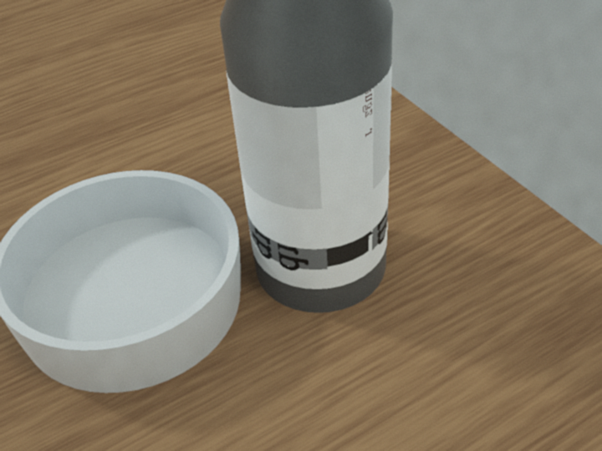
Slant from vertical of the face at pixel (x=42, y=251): 6°
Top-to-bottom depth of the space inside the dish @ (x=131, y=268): 0.9 inches
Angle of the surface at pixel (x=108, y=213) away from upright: 6°
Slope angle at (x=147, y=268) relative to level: 0°
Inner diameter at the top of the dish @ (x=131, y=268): 3.6 inches
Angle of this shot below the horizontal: 44°
